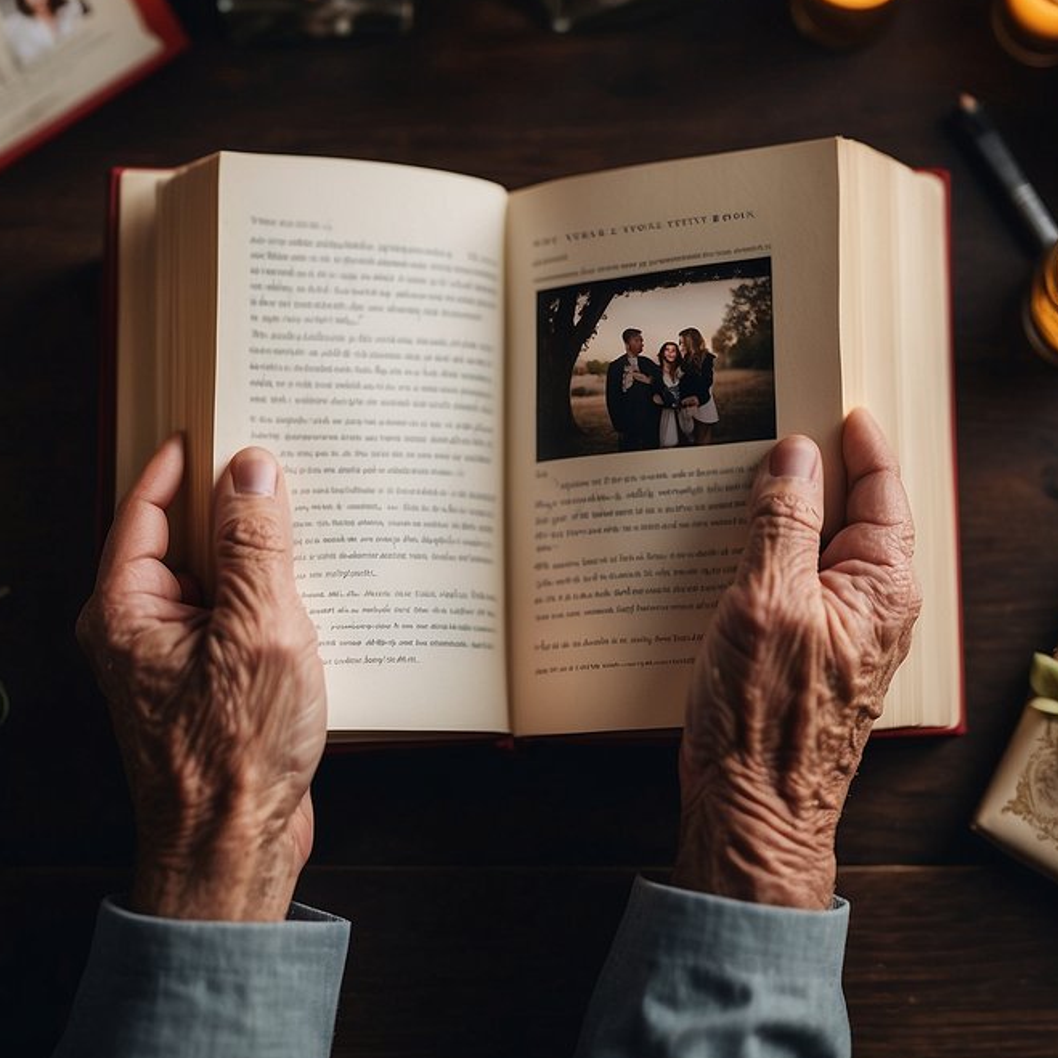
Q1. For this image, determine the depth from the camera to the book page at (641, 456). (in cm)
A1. 66.2 cm

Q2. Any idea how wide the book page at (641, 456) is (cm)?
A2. 12.5 cm

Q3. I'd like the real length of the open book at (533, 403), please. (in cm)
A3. 31.6 cm

